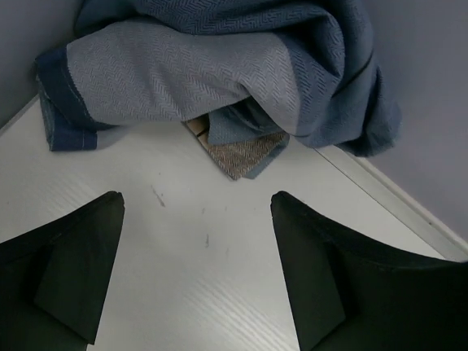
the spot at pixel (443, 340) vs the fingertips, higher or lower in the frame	lower
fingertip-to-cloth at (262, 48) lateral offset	right 1.5 in
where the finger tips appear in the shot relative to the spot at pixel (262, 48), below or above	below
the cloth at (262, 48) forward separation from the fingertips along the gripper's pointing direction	3.6 in
